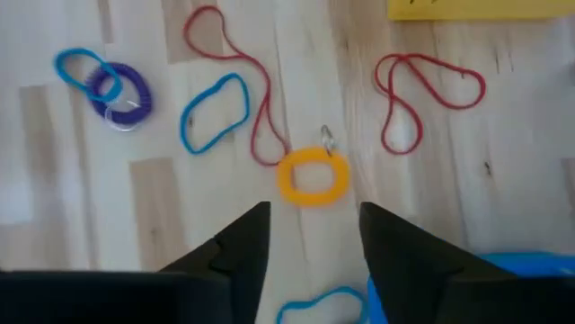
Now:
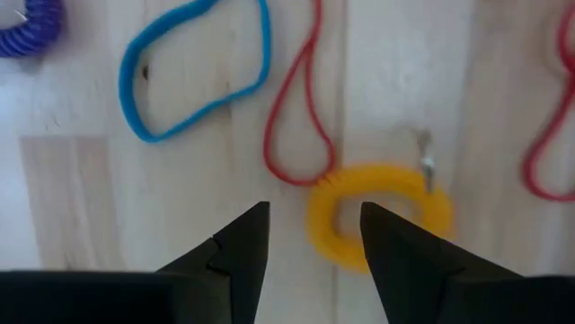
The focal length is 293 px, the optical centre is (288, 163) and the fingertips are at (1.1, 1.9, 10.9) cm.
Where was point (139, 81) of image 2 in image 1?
[188, 126]
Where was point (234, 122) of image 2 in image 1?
[235, 140]
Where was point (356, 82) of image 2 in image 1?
[291, 111]
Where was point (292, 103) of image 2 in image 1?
[262, 126]
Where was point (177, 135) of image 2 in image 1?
[208, 150]
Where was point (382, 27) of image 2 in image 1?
[298, 84]
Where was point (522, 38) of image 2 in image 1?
[362, 80]
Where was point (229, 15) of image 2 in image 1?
[228, 91]
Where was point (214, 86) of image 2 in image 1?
[224, 124]
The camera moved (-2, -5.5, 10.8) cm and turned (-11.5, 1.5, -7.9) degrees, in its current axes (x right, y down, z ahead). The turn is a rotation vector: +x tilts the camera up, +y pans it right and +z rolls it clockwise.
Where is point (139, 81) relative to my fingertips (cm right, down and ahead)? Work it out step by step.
In image 1: (188, 126)
Lens distortion: small
With the camera's turn undone = (188, 126) rotated by (11.5, -1.5, 7.9) degrees = (184, 48)
Shift in x = 184 − 139 = 45 px
Pixels from centre = 184 − 288 = -104 px
Depth = (focal length × move right − pixels from centre × move ahead) / shift = (293 × (-2) − (-104) × 10.8) / 45 = (-586 − (-1123.2)) / 45 = 537.2 / 45 = 11.9 cm
Right of the camera = (x − centre x) × depth / focal length = (139 − 288) × 11.9 / 293 = -6.1 cm
Down from the camera = (y − centre y) × depth / focal length = (81 − 163) × 11.9 / 293 = -3.3 cm
Offset = (right, down, depth) − fingertips = (-6.1, -3.3, 11.9) − (1.1, 1.9, 10.9) = (-7.2, -5.2, 1.0) cm
Is that point where the fingertips would close? no
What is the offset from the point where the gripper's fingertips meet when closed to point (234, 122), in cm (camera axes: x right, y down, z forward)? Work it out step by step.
In image 1: (235, 140)
Lens distortion: small
With the camera's turn undone = (235, 140) rotated by (11.5, -1.5, 7.9) degrees = (233, 71)
Shift in y = 71 − 122 = -51 px
Pixels from centre = 71 − 163 = -92 px
Depth = (focal length × move down − pixels from centre × move ahead) / shift = (293 × (-5.5) − (-92) × 10.8) / (-51) = (-1611.5 − (-993.6)) / (-51) = -617.9 / (-51) = 12.1 cm
Right of the camera = (x − centre x) × depth / focal length = (234 − 288) × 12.1 / 293 = -2.2 cm
Down from the camera = (y − centre y) × depth / focal length = (122 − 163) × 12.1 / 293 = -1.7 cm
Offset = (right, down, depth) − fingertips = (-2.2, -1.7, 12.1) − (1.1, 1.9, 10.9) = (-3.3, -3.6, 1.2) cm
Is that point where the fingertips would close? no
